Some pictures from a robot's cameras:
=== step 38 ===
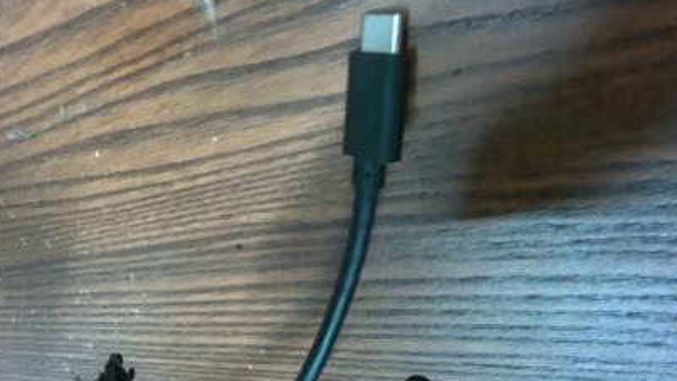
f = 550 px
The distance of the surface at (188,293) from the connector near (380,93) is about 3.5 inches.
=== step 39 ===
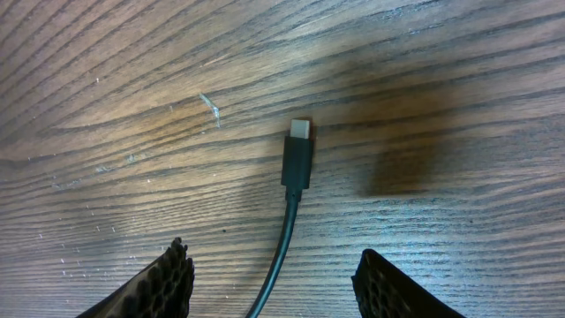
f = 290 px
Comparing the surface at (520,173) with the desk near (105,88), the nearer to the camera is the surface at (520,173).
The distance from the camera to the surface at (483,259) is 4.3 inches.
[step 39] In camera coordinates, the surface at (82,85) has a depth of 5.7 inches.
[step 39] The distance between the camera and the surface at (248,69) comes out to 4.6 inches.
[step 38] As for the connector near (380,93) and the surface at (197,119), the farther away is the surface at (197,119).
